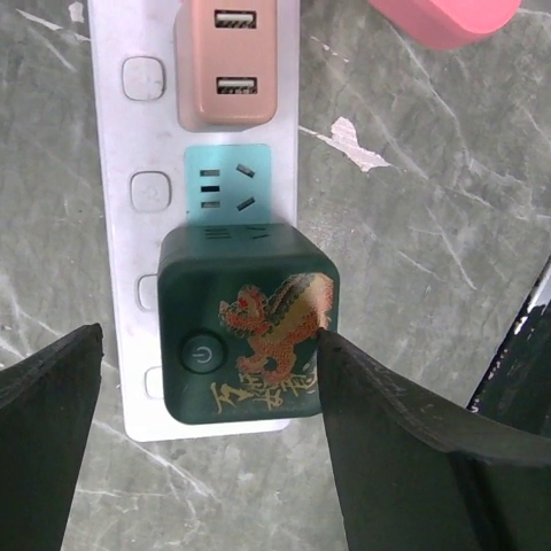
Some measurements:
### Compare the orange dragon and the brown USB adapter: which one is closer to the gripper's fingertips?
orange dragon

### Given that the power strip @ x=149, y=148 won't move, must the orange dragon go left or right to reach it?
left

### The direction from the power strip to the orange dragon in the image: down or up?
down

